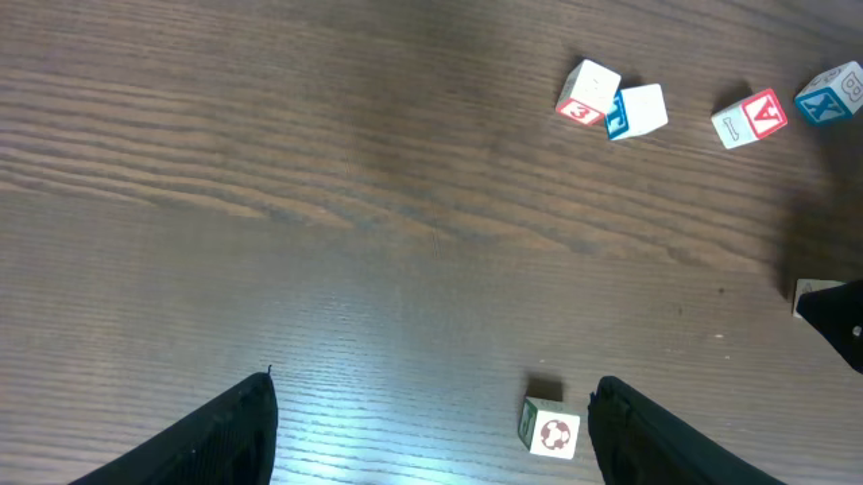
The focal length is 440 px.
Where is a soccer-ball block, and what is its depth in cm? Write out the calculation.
Pixel: (549, 422)
Endpoints: (519, 423), (578, 433)
Size in the image = sqrt((578 - 519)**2 + (433 - 423)**2) = 60 px
Actual size ~ 4.0 cm
Distance from the camera = focal length * actual size / size in the image = 440 * 4.0 / 60 = 29.3 cm
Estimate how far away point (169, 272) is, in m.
0.296
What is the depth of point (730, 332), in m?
0.341
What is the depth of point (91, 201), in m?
0.292
